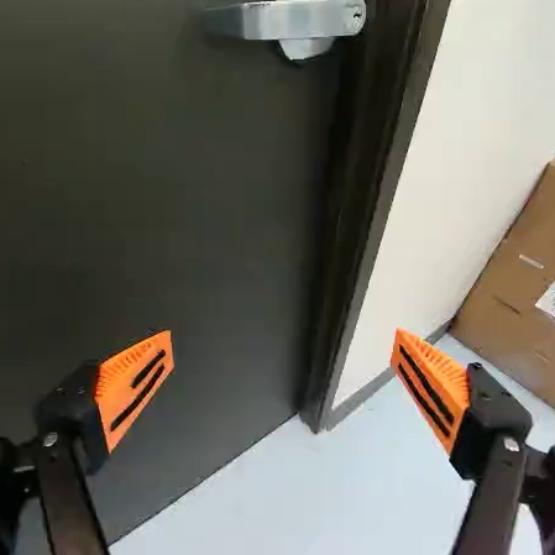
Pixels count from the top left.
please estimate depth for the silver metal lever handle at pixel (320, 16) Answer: roughly 9.5 in
